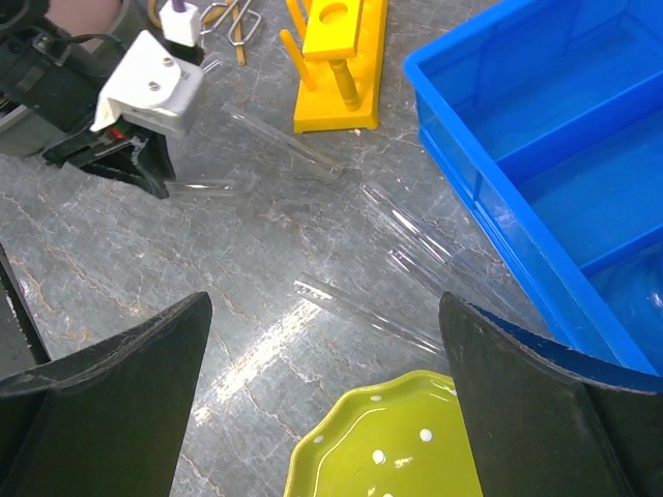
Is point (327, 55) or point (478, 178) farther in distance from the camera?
point (327, 55)

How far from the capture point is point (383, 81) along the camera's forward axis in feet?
1.240

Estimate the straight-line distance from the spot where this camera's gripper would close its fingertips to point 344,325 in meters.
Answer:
0.168

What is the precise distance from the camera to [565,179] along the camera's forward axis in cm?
30.1

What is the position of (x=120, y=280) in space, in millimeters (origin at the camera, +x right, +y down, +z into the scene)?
(-198, 29, 382)

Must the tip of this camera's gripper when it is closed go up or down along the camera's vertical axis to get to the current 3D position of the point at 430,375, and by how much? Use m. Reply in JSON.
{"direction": "down", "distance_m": 0.061}

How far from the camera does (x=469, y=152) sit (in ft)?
0.790

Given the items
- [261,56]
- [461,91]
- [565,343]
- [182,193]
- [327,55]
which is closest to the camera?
[565,343]

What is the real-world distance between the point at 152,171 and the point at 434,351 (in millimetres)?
269

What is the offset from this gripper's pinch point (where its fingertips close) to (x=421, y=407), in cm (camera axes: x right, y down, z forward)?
(6.3, 8.5, 12.0)

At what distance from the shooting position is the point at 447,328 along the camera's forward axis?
0.142 meters

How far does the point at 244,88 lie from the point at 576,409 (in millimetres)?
423

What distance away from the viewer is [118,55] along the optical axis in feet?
1.411

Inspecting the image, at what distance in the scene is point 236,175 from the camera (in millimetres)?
387

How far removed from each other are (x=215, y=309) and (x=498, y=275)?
228 millimetres

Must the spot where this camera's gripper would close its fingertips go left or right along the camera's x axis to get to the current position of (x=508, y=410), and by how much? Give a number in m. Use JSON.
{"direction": "right", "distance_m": 0.044}

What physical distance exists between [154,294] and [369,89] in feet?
0.876

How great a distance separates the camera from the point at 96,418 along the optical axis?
0.252ft

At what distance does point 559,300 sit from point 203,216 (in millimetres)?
299

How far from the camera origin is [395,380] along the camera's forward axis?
268mm

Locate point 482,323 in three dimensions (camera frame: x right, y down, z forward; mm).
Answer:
(42, 20, 111)

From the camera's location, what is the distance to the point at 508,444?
0.095 meters

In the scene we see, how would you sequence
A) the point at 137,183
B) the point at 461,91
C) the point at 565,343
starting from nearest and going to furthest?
the point at 565,343 → the point at 461,91 → the point at 137,183

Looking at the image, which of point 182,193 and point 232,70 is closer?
point 182,193

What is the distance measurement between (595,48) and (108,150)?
1.280 feet

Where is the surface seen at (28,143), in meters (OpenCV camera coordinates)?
(-0.336, -0.118, 0.446)

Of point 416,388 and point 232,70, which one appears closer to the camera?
point 416,388
